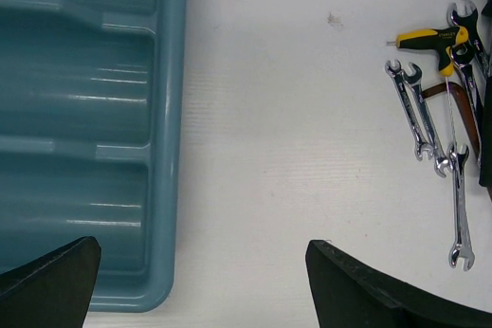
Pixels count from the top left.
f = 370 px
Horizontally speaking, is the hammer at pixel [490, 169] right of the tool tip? yes
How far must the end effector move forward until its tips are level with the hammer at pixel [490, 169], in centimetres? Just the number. 21.5
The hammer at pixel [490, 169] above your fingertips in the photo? yes
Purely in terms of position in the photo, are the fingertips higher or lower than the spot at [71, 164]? lower
